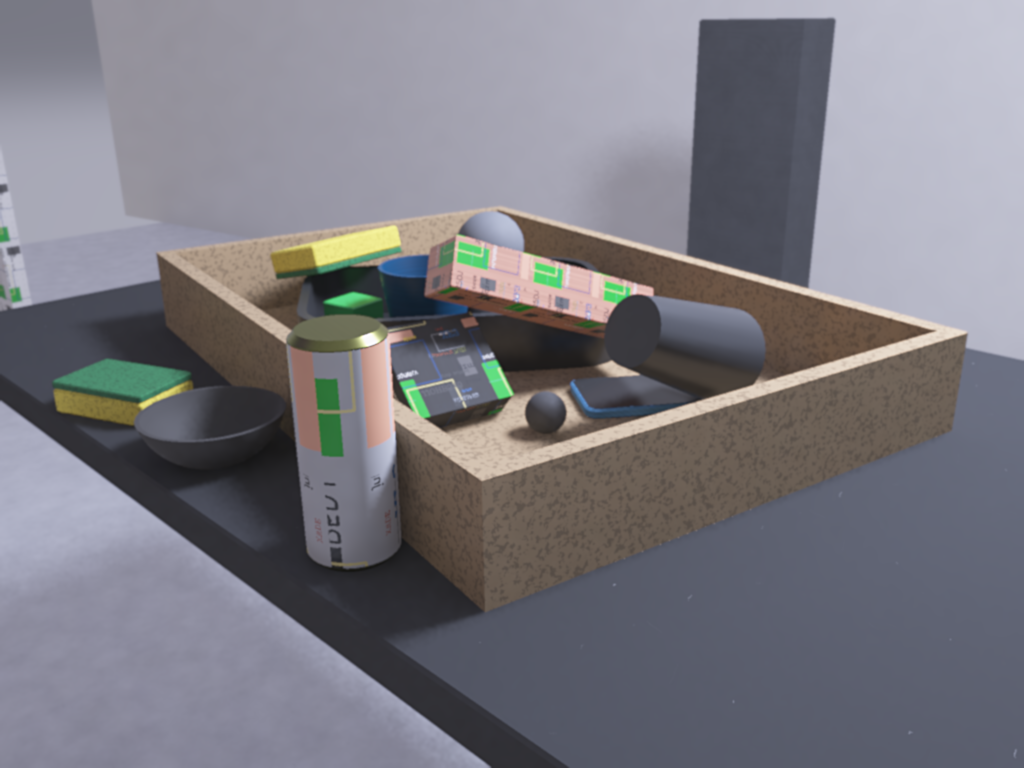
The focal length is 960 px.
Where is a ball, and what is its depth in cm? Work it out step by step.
Location: (545, 412)
Opposite edges: (525, 413), (566, 413)
Size in the image = 566 - 525 = 41 px
Real size ≈ 2.9 cm
Depth = focal length × real size / size in the image = 960 × 2.9 / 41 = 67.9 cm
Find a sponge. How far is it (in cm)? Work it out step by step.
Location: (335, 253)
Opposite edges: (273, 268), (398, 239)
Size in the image = √((398 - 273)² + (268 - 239)²) = 128 px
Real size ≈ 12.6 cm
Depth = focal length × real size / size in the image = 960 × 12.6 / 128 = 94.5 cm
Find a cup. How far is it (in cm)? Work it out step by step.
Location: (686, 344)
Opposite edges: (604, 336), (763, 361)
Size in the image = √((763 - 604)² + (361 - 336)²) = 161 px
Real size ≈ 11.9 cm
Depth = focal length × real size / size in the image = 960 × 11.9 / 161 = 71.0 cm
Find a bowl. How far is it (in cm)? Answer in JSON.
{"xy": [211, 422], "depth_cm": 69.7}
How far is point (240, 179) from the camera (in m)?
4.692
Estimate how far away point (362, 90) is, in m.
4.046
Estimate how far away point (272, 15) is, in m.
4.231
